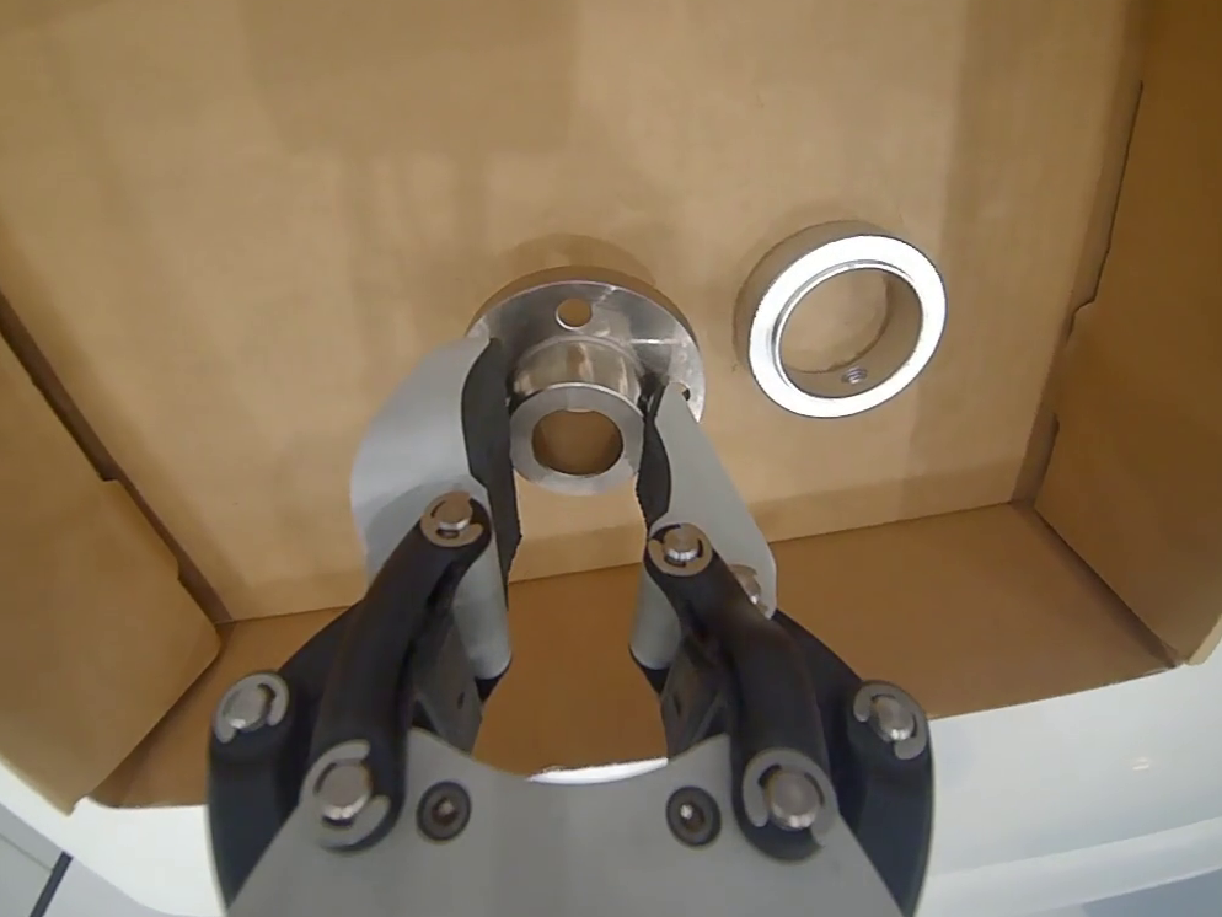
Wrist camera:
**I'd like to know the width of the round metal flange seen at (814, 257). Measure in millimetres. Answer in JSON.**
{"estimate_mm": 49}

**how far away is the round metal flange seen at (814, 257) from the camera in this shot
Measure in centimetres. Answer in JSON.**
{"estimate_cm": 13.7}

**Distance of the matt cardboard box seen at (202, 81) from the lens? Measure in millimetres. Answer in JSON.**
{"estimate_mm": 127}

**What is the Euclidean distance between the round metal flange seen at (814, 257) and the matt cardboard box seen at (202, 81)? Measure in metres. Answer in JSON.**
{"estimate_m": 0.145}

